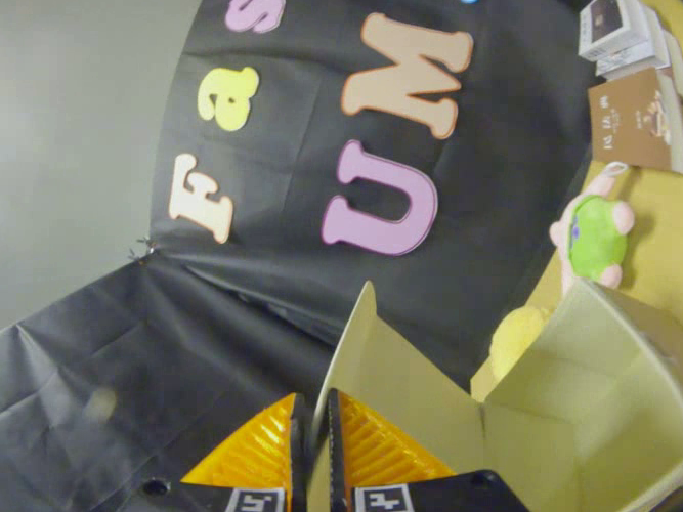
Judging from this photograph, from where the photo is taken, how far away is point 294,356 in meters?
0.947

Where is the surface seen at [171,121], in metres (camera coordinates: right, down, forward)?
(-0.609, -0.572, 1.019)

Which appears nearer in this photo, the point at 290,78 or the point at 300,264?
the point at 290,78

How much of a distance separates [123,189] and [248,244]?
62.3 cm

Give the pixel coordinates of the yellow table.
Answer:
(680, 262)

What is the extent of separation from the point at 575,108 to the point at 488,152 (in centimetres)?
31.7

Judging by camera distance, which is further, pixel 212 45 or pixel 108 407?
pixel 212 45

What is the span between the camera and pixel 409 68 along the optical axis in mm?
748

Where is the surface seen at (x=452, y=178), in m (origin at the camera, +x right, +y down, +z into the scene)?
(0.295, -0.235, 0.838)

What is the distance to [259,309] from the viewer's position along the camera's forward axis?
43.08 inches

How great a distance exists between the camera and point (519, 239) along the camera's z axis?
834mm

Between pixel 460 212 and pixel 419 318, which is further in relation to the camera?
pixel 419 318

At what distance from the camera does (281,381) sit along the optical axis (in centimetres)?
85.0

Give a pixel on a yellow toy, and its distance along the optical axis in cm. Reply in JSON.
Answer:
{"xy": [516, 339], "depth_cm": 49.6}

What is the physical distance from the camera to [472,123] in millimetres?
764

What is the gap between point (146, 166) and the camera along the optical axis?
3.781 ft

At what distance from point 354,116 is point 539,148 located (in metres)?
0.510

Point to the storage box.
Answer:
(619, 395)

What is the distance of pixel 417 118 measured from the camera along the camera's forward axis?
2.626ft

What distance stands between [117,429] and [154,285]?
660 millimetres
